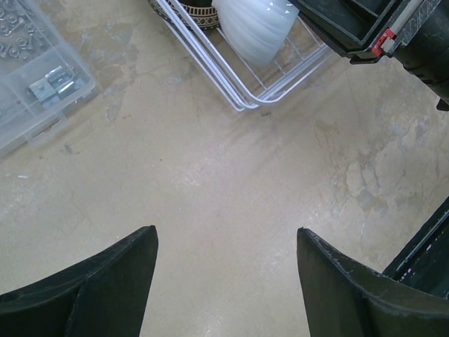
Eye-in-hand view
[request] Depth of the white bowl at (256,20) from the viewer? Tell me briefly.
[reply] Looks like 25.9cm.
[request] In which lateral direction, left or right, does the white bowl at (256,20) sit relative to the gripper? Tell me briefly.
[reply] Right, judging by the image.
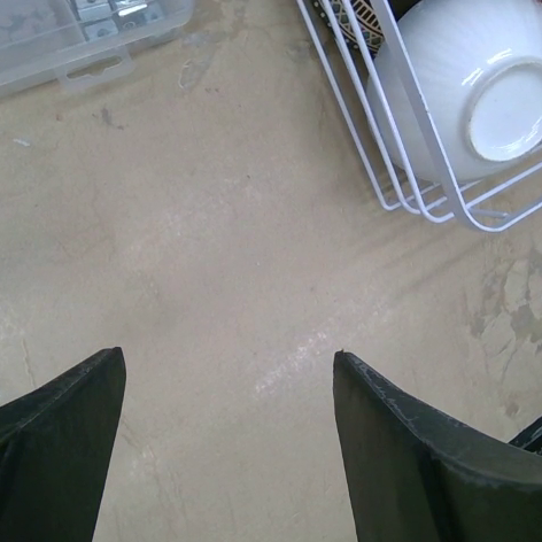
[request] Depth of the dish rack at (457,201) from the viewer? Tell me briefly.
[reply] Looks like 26.1cm.
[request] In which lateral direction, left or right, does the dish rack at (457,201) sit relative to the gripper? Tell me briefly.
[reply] Right, judging by the image.
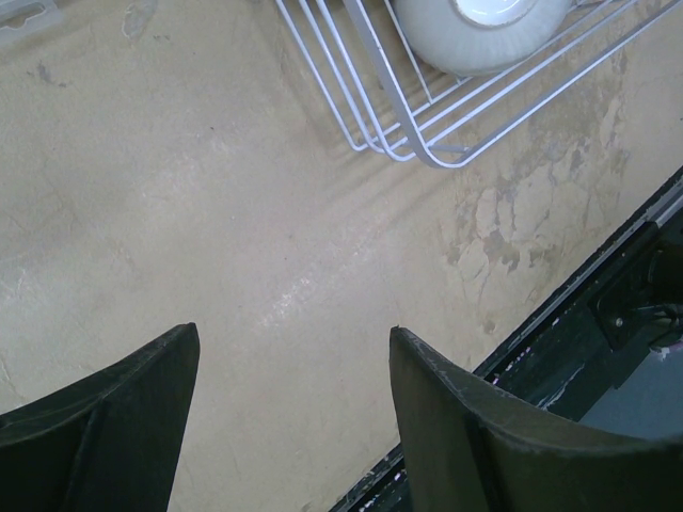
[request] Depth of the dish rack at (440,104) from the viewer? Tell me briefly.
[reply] Looks like 37.3cm.
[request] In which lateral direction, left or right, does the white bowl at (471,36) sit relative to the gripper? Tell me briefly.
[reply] Right, judging by the image.
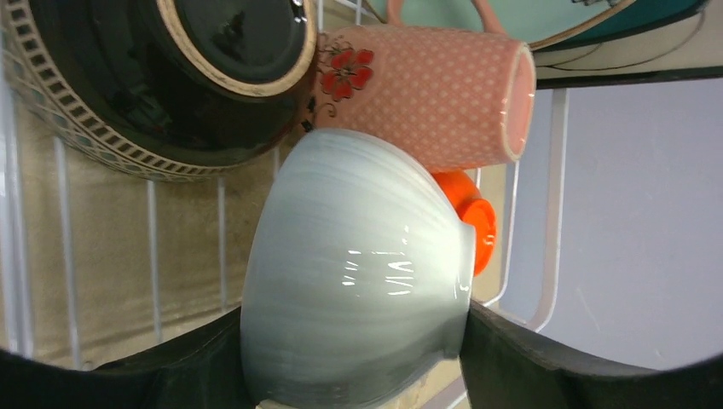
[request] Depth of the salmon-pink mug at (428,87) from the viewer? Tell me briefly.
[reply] Looks like 15.6cm.
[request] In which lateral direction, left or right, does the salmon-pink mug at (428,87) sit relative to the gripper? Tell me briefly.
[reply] Right, judging by the image.
